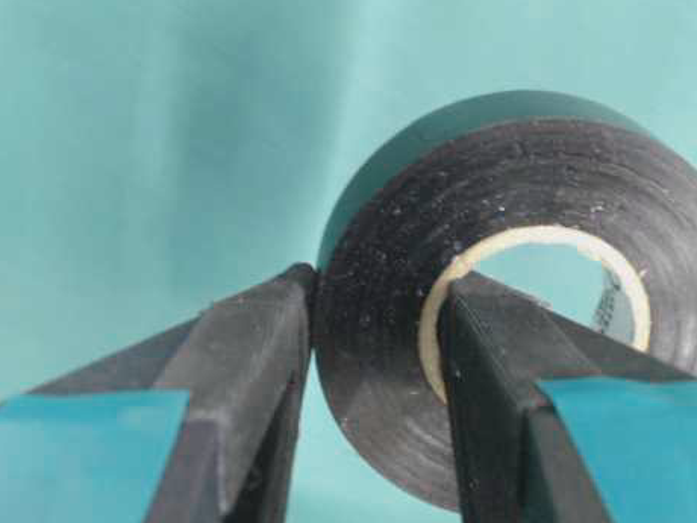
What's the camera depth reading for the point at (528,17)?
a) 10 centimeters
b) 15 centimeters
c) 36 centimeters
d) 24 centimeters

d

Find the real distance, not the image one, between the point at (3,363) and the point at (250,169).
a) 16 centimeters
b) 7 centimeters
c) 34 centimeters

b

Depth comparison between the point at (302,161) and the point at (556,228): which is farther?
a) the point at (302,161)
b) the point at (556,228)

a

Say which is nearer to the lens: the point at (250,169) or the point at (185,384).
a) the point at (185,384)
b) the point at (250,169)

a

What's the distance between the point at (302,161) and the point at (71,364)?
a) 11 centimeters
b) 7 centimeters
c) 5 centimeters

b

What's the camera's distance to the point at (3,363)?
a) 12 centimeters
b) 22 centimeters
c) 6 centimeters
d) 41 centimeters

b

Estimate depth: the point at (71,364).
a) 23 centimeters
b) 7 centimeters
c) 42 centimeters
d) 12 centimeters

a

